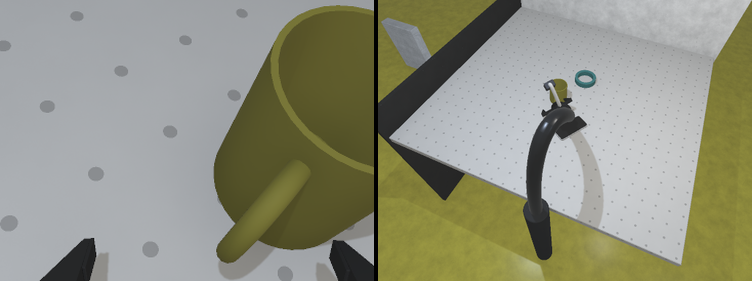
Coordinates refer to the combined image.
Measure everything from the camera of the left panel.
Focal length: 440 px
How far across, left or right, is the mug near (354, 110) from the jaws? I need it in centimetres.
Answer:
It's 7.6 centimetres right.
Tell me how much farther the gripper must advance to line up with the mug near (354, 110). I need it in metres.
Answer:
0.072 metres ahead.
